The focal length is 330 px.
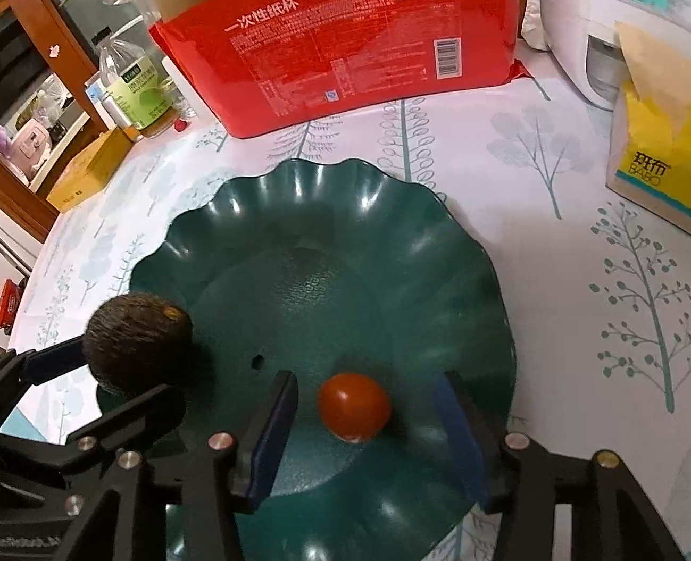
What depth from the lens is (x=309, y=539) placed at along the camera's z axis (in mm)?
107

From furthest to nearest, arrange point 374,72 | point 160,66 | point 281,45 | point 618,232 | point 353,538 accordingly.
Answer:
1. point 160,66
2. point 374,72
3. point 281,45
4. point 618,232
5. point 353,538

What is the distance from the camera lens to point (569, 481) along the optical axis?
0.182 ft

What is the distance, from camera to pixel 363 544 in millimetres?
97

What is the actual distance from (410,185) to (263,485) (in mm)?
148

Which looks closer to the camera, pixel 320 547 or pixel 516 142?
pixel 320 547

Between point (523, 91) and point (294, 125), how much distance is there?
0.209 metres

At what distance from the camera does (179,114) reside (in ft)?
1.233

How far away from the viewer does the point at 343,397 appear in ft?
0.389

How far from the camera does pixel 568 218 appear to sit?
0.509 ft

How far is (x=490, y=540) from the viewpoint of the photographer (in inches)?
3.77

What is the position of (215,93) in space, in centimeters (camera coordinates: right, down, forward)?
(-11.2, -15.8, 22.6)

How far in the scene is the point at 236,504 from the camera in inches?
2.40

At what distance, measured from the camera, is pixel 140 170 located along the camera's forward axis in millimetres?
343

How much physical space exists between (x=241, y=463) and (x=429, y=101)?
277 millimetres

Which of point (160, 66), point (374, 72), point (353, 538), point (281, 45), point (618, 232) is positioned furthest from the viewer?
point (160, 66)

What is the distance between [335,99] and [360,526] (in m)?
0.289

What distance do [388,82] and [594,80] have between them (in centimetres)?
17.8

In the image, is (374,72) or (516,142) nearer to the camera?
(516,142)

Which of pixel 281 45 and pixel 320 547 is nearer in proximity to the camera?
pixel 320 547

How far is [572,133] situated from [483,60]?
3.66 inches

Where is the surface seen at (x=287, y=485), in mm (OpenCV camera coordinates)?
(-29, 95, 128)

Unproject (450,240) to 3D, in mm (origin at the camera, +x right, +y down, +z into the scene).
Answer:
(48, -19, 143)
